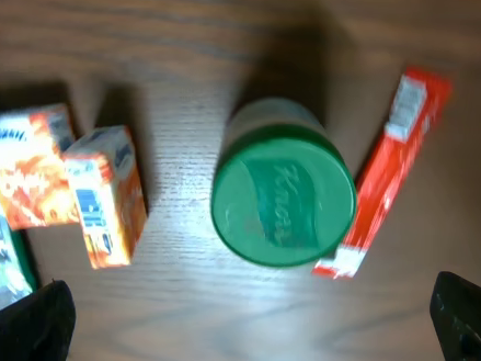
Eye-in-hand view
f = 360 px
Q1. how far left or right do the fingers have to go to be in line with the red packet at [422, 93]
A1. Roughly 106 mm to the right.

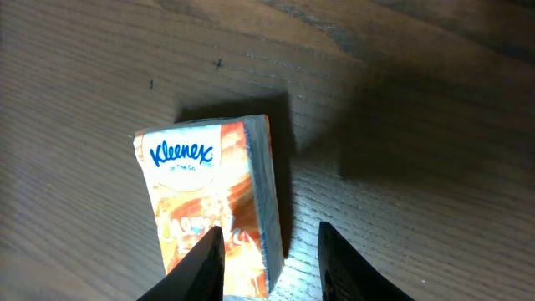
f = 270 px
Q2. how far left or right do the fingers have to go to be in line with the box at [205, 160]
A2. Roughly 21 mm to the left.

